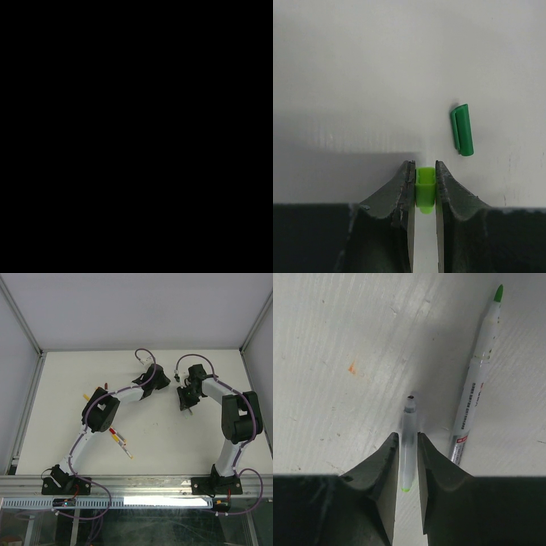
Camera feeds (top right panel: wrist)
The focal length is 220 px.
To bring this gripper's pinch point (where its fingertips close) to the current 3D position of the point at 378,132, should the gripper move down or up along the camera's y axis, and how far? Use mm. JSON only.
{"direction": "up", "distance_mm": 22}

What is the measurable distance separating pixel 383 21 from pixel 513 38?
16.6cm

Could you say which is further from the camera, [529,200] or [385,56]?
[529,200]

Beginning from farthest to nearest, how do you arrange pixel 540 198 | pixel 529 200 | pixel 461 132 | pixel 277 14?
pixel 540 198 → pixel 529 200 → pixel 461 132 → pixel 277 14

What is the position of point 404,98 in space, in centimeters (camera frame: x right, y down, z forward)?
(-0.3, -2.6, 15.0)

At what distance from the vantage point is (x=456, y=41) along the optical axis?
0.18 metres

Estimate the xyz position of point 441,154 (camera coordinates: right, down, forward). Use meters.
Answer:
(0.025, 0.014, 0.172)

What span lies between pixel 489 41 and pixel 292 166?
19.5cm

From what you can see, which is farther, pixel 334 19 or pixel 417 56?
pixel 417 56

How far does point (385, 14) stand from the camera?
0.459 ft

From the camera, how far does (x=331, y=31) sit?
121mm

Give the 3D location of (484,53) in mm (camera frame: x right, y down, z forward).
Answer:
(70, -78, 203)

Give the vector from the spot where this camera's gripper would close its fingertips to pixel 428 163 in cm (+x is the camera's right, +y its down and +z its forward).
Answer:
(0.2, 0.0, 1.5)

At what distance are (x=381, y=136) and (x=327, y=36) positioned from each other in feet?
0.20

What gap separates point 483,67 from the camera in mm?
203

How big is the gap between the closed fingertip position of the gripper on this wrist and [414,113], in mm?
36

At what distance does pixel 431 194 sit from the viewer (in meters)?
0.12

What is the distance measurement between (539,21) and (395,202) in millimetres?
315

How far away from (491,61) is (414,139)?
0.393 ft

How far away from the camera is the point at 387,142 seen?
14.3 centimetres

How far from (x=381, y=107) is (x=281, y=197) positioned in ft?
0.23

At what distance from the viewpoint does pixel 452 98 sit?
17.8cm

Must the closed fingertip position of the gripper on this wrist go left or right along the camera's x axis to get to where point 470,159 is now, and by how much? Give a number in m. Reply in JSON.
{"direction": "right", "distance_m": 0.043}

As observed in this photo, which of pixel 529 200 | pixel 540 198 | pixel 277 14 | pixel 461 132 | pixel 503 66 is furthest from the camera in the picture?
pixel 540 198

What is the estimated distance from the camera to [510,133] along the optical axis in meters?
0.24

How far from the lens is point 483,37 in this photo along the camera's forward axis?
202 mm

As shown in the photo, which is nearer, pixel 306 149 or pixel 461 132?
pixel 306 149
